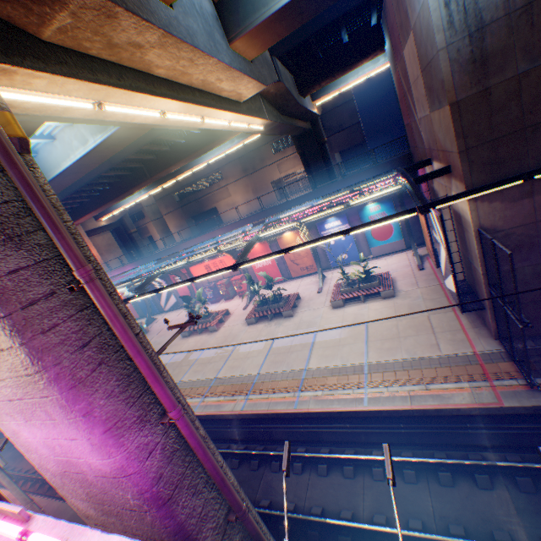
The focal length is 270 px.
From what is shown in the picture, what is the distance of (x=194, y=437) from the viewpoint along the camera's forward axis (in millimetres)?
4500

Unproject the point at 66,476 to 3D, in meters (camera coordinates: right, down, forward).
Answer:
(-3.53, 3.56, 4.68)

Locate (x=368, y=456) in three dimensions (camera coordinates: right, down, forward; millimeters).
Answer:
(3482, 6648, 9648)

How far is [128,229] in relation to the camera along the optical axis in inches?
1681

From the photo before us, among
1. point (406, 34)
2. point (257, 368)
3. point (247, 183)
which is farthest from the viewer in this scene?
point (247, 183)

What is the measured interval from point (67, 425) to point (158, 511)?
196 cm

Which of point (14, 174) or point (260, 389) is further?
point (260, 389)

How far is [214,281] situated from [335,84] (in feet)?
70.5

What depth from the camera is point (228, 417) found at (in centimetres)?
1336

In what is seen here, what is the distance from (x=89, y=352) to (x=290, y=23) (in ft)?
40.1

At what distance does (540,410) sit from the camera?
27.1 ft

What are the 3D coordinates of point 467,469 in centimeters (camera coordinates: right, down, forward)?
(619, 624, 848)

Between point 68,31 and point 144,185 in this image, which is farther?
point 144,185

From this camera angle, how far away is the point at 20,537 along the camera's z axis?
2.74m

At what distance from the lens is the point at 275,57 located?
1584 centimetres

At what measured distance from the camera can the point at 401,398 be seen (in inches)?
402

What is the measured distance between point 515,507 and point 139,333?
10689 mm

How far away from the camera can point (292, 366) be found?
1446 centimetres

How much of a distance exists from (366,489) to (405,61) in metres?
17.7

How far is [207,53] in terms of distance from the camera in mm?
7895

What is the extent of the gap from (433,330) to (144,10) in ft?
49.2

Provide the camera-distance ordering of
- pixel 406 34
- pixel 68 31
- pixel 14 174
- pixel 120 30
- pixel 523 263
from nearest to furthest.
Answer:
pixel 14 174
pixel 68 31
pixel 120 30
pixel 523 263
pixel 406 34

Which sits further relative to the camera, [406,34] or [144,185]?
[144,185]
